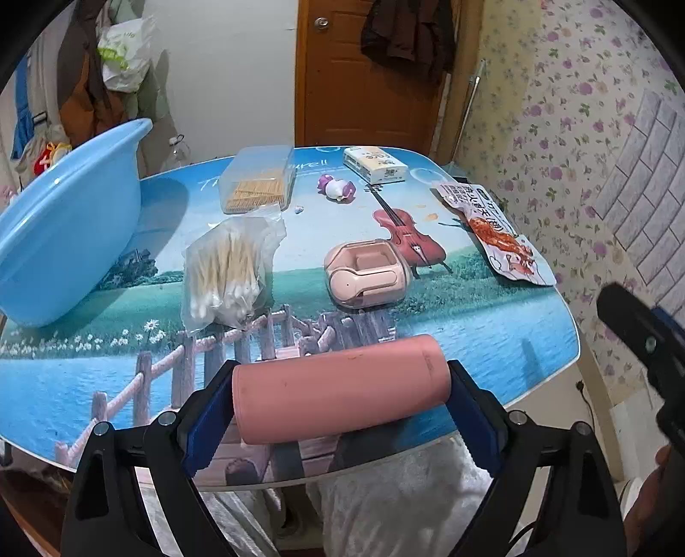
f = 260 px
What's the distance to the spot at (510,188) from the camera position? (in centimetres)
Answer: Estimated at 105.7 cm.
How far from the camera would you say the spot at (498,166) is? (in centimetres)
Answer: 108.9 cm.
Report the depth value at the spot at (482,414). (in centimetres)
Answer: 6.9 cm or so.
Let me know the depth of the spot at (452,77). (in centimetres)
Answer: I'd estimate 107.6 cm.
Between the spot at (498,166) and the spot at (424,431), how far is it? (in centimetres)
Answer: About 144.3 cm.
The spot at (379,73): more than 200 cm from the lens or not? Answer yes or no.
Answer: no
